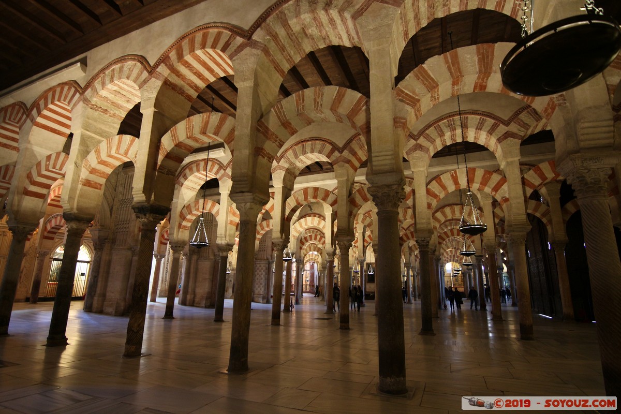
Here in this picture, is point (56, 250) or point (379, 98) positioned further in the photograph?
point (56, 250)

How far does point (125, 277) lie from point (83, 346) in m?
5.21

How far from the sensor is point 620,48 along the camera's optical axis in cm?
200

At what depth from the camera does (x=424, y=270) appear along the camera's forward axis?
6.80 metres

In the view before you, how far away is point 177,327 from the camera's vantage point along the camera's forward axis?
22.7ft

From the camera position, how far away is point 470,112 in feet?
20.6

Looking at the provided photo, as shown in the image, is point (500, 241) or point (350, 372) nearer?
point (350, 372)

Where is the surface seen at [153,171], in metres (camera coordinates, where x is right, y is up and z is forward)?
(-2.31, 0.52, 4.82)

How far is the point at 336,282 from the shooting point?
21.9 meters

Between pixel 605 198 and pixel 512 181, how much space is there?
337 centimetres

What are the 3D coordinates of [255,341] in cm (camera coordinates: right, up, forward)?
(-90, -221, 536)

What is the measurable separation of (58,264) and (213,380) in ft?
51.8

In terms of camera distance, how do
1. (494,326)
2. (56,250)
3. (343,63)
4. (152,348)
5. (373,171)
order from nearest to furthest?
(373,171) → (152,348) → (343,63) → (494,326) → (56,250)

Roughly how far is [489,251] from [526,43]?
8.67m

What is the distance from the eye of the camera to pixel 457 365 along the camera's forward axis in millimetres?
3869

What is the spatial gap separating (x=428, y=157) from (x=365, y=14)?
3.82m

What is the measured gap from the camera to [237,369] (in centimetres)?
353

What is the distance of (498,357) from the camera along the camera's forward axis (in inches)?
171

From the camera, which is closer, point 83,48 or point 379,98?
point 379,98

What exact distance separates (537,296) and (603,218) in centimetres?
1128

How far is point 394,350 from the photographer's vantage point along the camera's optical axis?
9.73 ft

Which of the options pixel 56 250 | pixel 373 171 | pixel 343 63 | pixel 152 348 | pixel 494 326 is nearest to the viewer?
pixel 373 171

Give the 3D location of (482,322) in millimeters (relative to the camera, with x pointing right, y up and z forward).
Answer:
(4471, -3001, 8523)
